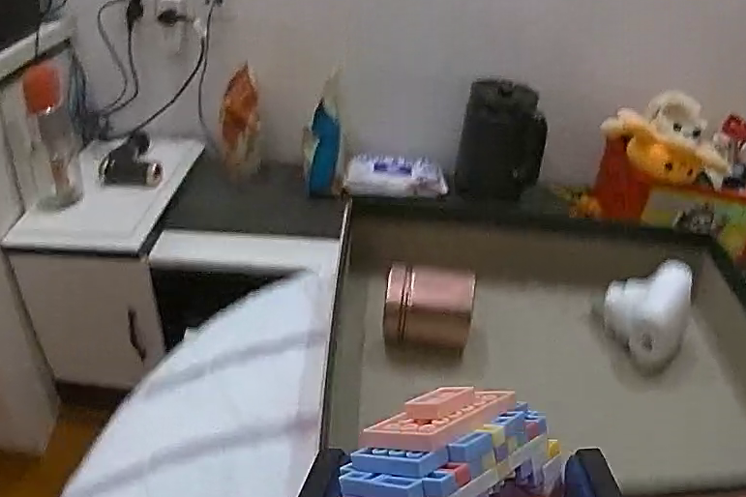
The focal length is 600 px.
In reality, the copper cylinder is 5.1 cm wide.
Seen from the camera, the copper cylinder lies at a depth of 35.0 cm.
